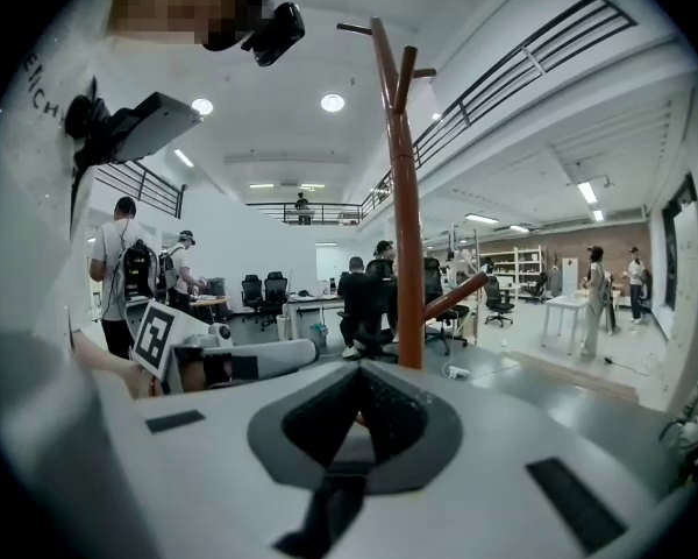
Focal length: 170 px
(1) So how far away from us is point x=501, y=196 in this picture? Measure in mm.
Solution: Its depth is about 2730mm.
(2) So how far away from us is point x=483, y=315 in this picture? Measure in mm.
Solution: Its depth is about 3589mm.
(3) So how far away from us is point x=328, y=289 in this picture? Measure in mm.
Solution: Its depth is about 2526mm.
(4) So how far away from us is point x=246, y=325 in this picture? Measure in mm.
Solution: Its depth is about 3720mm.
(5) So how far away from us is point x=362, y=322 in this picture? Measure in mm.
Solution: Its depth is about 1778mm.
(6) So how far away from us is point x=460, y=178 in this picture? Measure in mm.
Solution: Its depth is about 2178mm.
